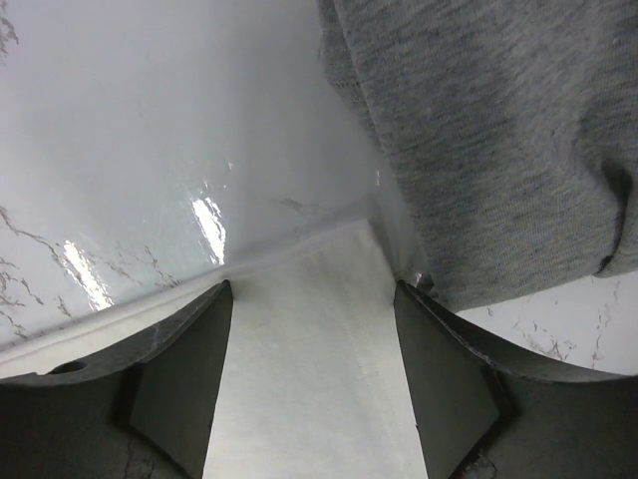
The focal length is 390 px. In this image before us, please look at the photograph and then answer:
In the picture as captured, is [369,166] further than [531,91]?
Yes

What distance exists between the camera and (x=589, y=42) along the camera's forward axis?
86mm

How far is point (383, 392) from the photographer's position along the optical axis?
0.173m

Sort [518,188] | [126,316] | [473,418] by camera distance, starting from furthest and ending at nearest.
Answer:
[126,316] → [518,188] → [473,418]

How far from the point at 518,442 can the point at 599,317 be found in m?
0.128

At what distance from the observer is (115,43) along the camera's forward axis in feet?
0.408

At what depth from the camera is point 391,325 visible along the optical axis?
6.30 inches

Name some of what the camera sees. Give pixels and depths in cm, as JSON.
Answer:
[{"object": "grey folded shirt", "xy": [499, 129], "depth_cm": 9.1}, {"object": "white hem", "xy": [310, 329], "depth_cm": 16.1}]

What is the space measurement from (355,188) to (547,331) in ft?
0.333

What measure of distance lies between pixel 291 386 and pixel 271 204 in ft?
0.274

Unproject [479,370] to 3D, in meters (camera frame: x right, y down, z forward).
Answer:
(0.030, 0.024, 0.072)

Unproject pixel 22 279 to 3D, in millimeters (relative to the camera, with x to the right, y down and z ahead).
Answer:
(-119, 16, 155)

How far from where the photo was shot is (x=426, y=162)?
0.100m

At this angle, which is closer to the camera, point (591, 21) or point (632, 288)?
point (591, 21)

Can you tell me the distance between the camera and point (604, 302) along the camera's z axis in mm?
155

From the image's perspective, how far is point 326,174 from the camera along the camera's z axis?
0.454 ft

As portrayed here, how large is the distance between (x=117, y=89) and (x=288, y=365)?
0.124 m

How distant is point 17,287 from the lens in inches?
6.16
